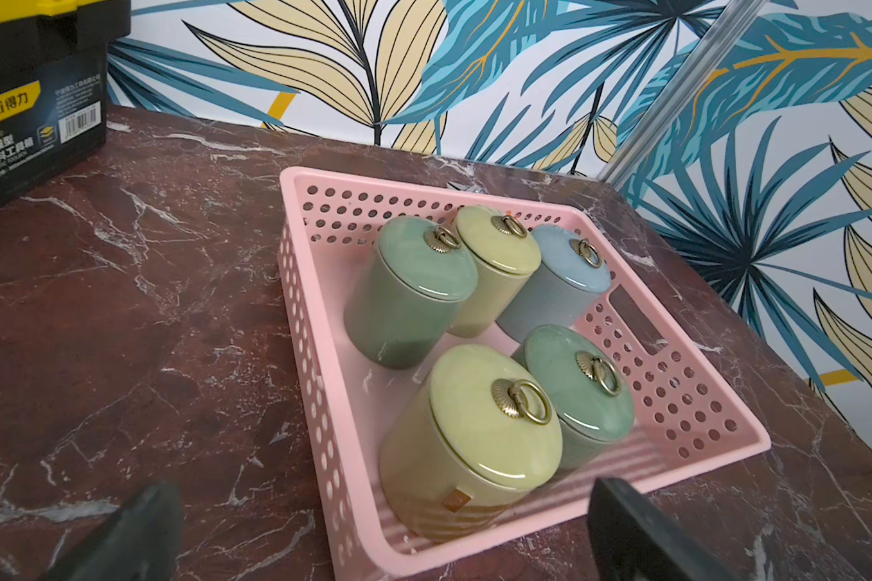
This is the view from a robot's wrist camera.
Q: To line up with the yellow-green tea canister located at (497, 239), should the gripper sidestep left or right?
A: right
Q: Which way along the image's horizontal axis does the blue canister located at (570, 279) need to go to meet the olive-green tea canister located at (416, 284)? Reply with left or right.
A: left
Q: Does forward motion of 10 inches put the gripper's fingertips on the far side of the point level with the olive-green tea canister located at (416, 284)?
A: yes
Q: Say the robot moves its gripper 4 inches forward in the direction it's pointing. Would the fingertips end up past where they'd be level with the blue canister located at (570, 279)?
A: no
